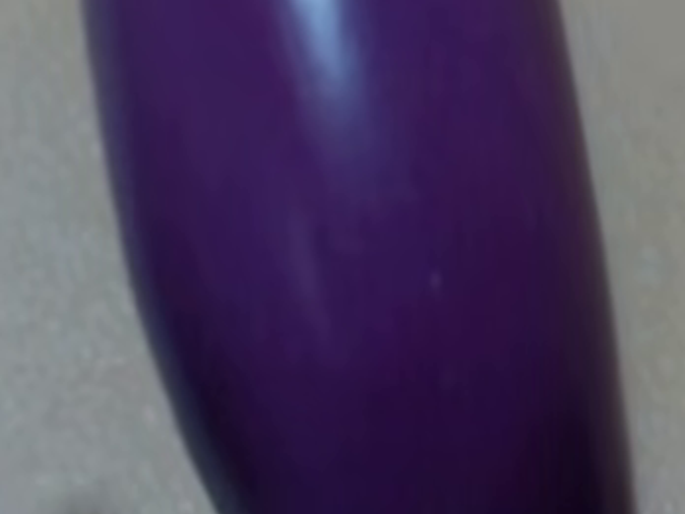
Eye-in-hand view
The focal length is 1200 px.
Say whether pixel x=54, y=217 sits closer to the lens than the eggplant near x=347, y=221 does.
no

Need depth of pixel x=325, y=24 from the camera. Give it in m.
Looks like 0.104 m.

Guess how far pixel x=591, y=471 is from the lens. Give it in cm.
Maybe 11.8 cm.

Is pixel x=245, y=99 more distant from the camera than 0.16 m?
no

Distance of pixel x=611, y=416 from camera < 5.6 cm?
no

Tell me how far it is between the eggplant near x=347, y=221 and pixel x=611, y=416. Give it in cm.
approx 3.9 cm

